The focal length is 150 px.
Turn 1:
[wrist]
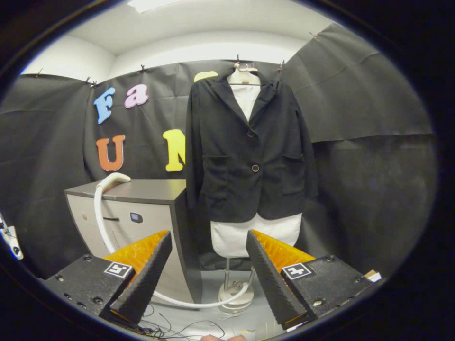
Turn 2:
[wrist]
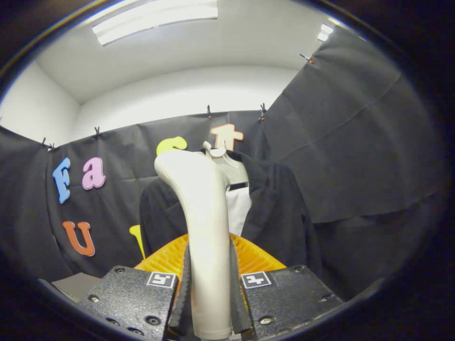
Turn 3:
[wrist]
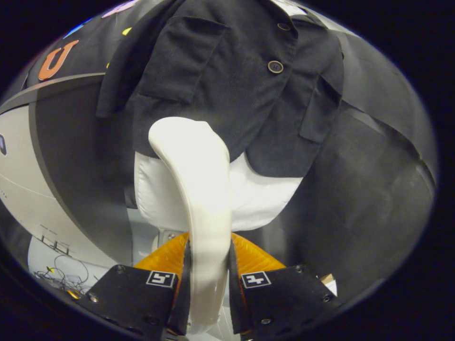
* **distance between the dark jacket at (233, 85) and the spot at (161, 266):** 21.1 cm
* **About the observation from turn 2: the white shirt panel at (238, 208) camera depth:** 33.2 cm
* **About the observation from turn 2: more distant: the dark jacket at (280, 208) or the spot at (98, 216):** the spot at (98, 216)
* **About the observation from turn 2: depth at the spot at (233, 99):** 125.2 cm
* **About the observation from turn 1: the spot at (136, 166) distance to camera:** 97.3 cm
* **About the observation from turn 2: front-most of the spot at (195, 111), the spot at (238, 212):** the spot at (238, 212)
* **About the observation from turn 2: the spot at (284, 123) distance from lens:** 78.5 cm
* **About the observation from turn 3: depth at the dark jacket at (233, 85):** 15.5 cm
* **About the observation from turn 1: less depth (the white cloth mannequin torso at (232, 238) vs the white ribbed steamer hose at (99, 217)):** the white ribbed steamer hose
